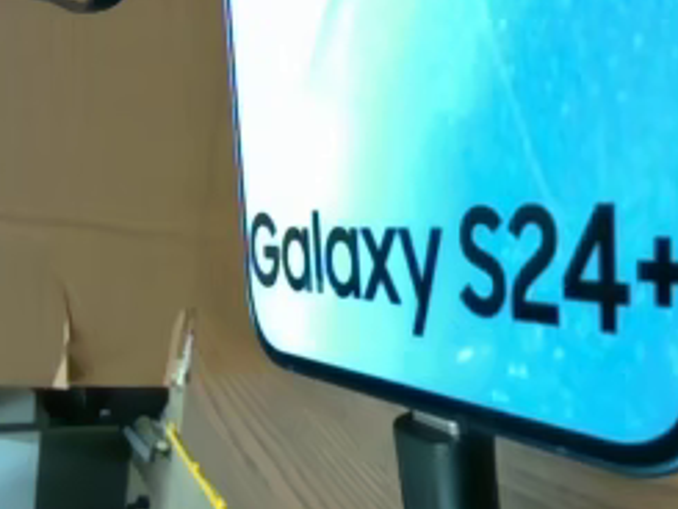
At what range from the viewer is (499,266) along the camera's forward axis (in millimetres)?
69

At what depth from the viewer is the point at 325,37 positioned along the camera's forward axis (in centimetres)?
9.2

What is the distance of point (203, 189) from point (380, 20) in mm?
792

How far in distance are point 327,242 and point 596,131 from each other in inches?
1.58

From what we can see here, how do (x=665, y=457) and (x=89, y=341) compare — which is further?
(x=89, y=341)

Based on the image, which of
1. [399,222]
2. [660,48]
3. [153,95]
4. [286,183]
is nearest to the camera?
[660,48]

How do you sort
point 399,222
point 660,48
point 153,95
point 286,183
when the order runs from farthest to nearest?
point 153,95 → point 286,183 → point 399,222 → point 660,48

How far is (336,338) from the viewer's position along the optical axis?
0.095 meters

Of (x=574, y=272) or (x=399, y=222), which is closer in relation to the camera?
(x=574, y=272)

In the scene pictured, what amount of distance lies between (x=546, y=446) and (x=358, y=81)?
0.131ft

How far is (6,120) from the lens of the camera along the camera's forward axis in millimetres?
788

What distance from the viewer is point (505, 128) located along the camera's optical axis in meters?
0.068

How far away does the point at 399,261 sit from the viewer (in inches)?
3.25

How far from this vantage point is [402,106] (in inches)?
3.17

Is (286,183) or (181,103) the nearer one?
(286,183)

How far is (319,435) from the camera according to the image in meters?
0.625

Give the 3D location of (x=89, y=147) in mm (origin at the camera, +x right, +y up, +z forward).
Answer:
(-206, 88, 817)

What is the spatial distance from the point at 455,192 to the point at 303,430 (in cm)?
59.1

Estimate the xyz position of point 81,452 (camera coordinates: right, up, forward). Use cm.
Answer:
(-99.8, -78.9, 369.7)

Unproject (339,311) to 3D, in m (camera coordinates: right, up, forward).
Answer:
(0.000, -0.006, 0.094)

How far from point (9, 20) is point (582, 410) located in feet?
2.589

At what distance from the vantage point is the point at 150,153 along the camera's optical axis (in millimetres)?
838

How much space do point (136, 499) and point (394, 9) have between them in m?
3.823
